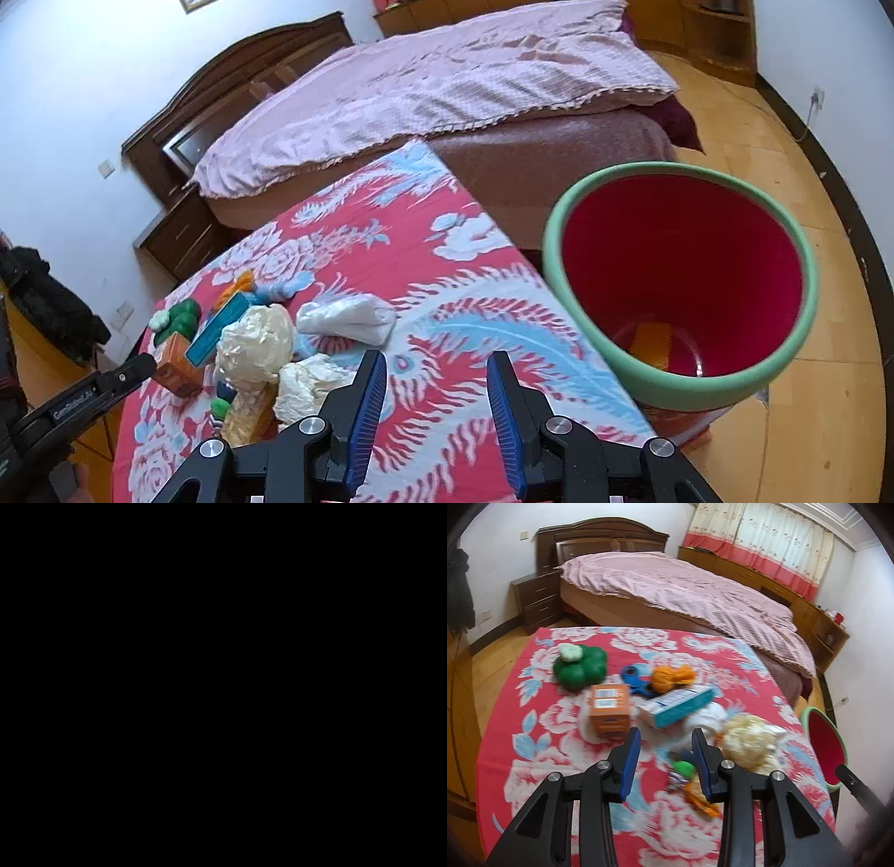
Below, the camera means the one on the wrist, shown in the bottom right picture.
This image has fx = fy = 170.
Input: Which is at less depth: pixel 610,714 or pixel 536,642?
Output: Pixel 610,714.
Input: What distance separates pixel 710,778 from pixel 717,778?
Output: About 4mm.
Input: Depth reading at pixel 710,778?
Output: About 71mm.
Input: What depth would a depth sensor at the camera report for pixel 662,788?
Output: About 168mm.
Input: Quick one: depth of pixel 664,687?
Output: About 235mm.
